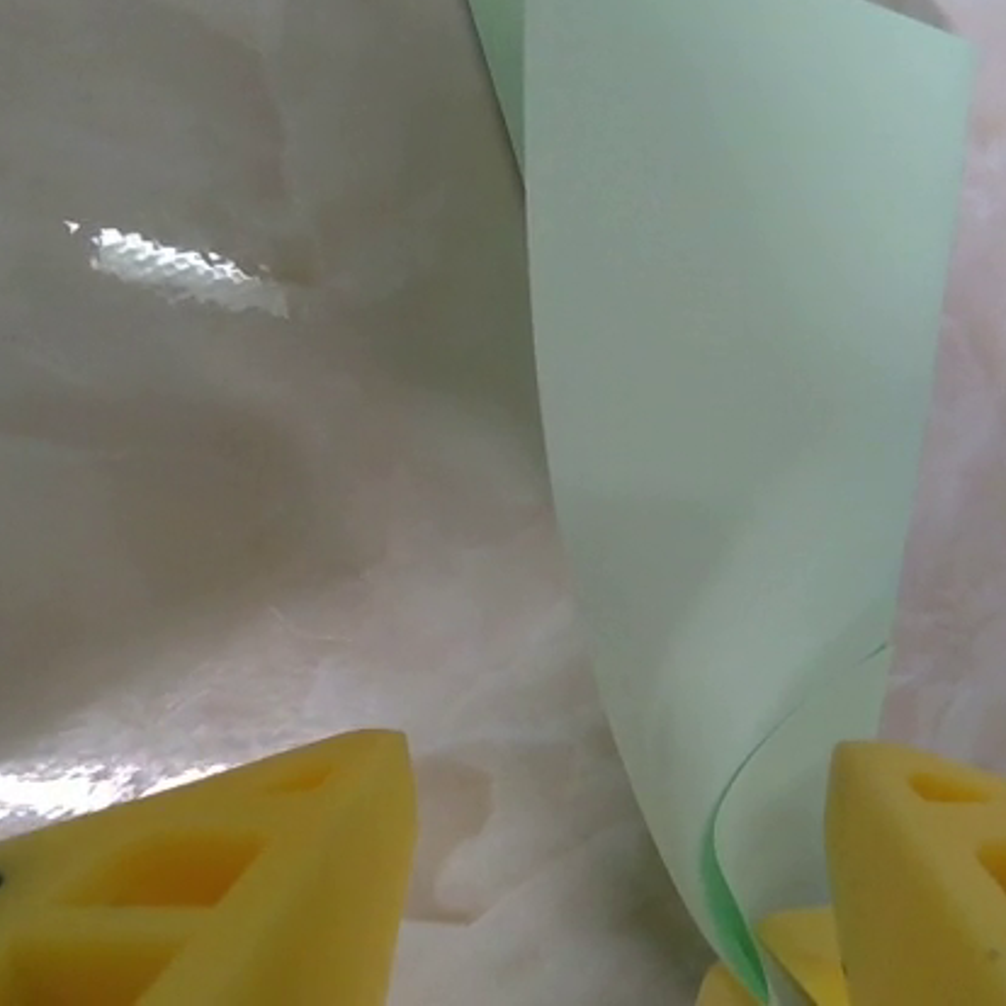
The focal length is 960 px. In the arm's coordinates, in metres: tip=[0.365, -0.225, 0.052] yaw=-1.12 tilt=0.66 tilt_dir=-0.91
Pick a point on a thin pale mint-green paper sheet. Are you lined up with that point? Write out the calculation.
Thin pale mint-green paper sheet: pixel (737, 132)
Going straight down, the gripper lands at: (449, 626)
Gap right in the image ~ 0.038 m
Gap up in the image ~ 0.060 m
Image right, in the arm's axes = (cos(yaw), sin(yaw)) = (cos(-1.12), sin(-1.12)) = (0.436, -0.900)
Image up, in the arm's axes = (-sin(yaw), cos(yaw)) = (0.900, 0.436)
Move = gap right * image right + gap up * image up = 0.038 * (0.436, -0.900) + 0.060 * (0.900, 0.436) = (0.071, -0.008) m
Target = tip + move = (0.365, -0.225) + (0.071, -0.008) = (0.436, -0.233) m
Length of the move = sqrt(0.071**2 + (-0.008)**2) = 0.071 m
Lined up (within 0.02 m)? 0.071 >= 0.02, so no
